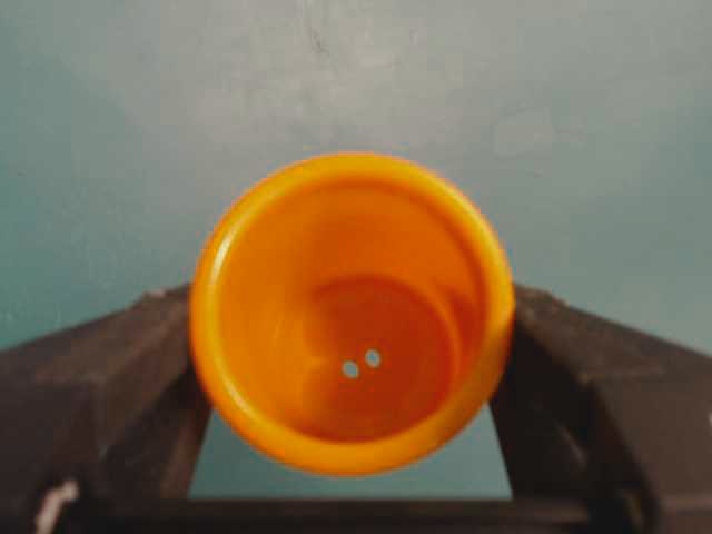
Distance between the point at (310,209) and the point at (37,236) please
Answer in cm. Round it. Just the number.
16
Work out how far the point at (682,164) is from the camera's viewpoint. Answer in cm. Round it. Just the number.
26
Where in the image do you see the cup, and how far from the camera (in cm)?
(350,317), 16 centimetres
